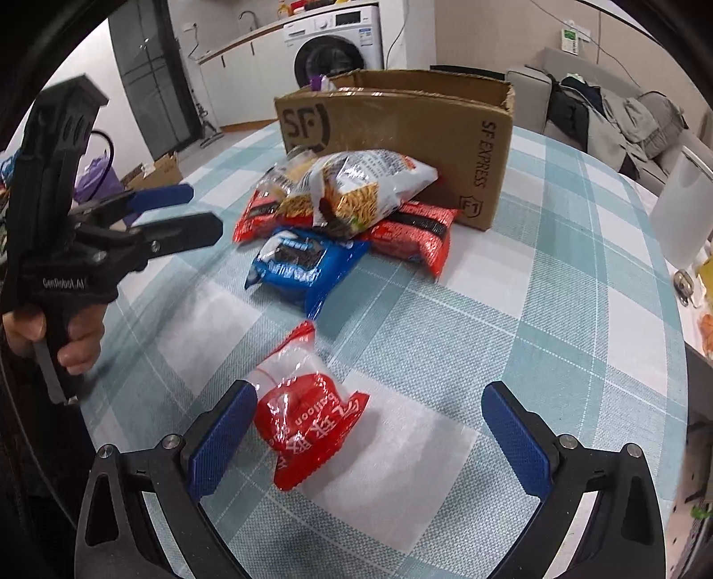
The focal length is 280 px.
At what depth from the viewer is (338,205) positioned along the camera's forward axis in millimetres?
141

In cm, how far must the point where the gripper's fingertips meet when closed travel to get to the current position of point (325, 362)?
4.7

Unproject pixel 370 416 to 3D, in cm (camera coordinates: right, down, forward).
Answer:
(0.1, 6.1, 14.5)

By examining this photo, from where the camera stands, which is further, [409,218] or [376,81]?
[376,81]

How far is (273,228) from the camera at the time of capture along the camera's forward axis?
21.9 cm

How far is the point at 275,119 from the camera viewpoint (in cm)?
186.3

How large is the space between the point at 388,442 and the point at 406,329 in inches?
2.83

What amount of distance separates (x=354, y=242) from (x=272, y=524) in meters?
0.193

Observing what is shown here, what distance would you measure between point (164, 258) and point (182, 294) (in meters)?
0.087

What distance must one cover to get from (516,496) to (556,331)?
115 millimetres

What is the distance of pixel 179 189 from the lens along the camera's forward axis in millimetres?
181

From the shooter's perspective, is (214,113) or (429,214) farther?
(214,113)

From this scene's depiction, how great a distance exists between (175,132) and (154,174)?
59.87 inches

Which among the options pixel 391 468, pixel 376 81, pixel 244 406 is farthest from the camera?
pixel 376 81

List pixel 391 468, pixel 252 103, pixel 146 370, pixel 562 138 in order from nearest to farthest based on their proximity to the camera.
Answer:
pixel 391 468 → pixel 146 370 → pixel 562 138 → pixel 252 103

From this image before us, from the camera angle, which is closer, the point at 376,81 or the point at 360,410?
the point at 360,410

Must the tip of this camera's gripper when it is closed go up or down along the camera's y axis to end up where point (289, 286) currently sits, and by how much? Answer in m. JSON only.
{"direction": "up", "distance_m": 0.051}

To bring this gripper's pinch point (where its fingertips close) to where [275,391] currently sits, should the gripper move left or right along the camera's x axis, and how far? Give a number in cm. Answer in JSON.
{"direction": "left", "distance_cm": 4.9}

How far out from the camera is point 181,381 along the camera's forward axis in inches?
6.46

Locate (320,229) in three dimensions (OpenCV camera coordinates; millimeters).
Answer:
(-35, -56, 187)

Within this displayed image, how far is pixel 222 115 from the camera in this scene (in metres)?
2.026

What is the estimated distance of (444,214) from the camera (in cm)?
19.1

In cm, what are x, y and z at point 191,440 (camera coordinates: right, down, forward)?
(-5.4, 4.0, 6.4)

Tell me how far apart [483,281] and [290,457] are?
17.1 cm

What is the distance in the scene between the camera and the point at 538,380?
144 mm

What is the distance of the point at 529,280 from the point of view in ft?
0.616

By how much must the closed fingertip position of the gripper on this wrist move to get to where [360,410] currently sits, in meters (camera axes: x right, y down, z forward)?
(-0.006, 0.015, 0.002)
